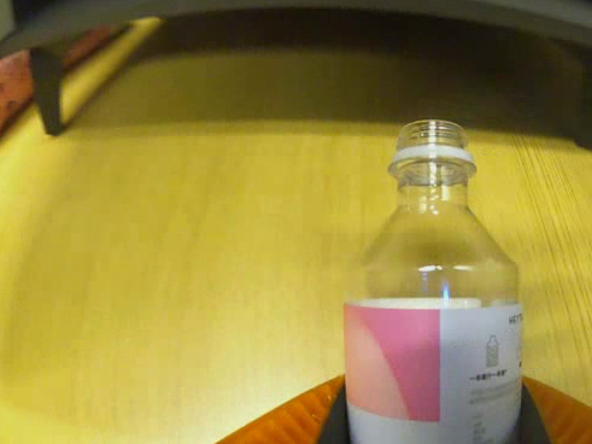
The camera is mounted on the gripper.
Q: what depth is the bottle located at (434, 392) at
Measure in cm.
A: Approximately 9.4 cm.
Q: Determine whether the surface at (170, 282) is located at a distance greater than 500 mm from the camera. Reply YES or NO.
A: NO.
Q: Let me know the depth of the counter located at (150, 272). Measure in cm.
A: Approximately 20.0 cm.
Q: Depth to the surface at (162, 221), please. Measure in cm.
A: Approximately 21.7 cm.
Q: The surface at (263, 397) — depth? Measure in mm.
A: Approximately 158 mm.
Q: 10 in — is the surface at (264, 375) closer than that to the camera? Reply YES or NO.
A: YES.
